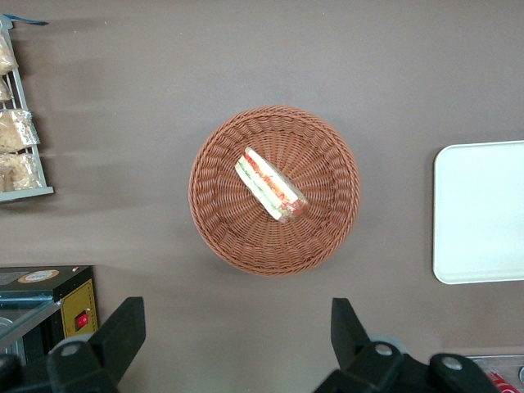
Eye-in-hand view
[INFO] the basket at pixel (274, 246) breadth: 29 cm
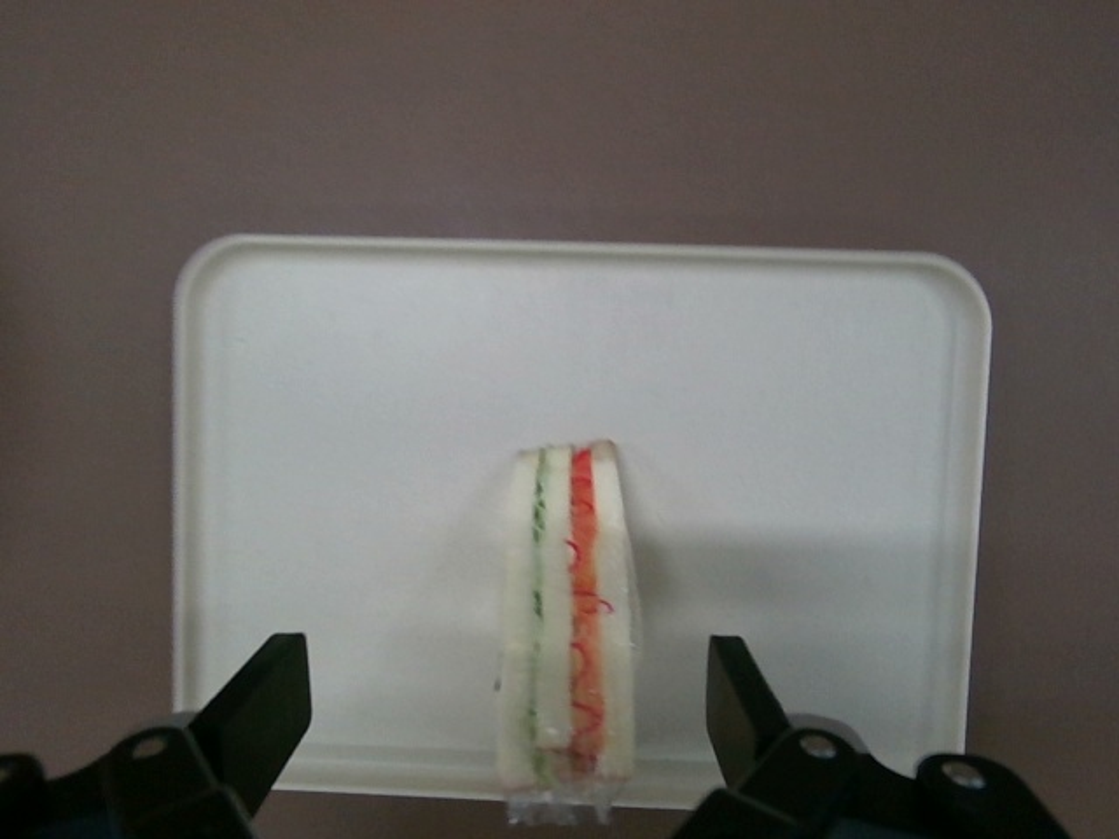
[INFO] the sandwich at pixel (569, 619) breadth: 5 cm
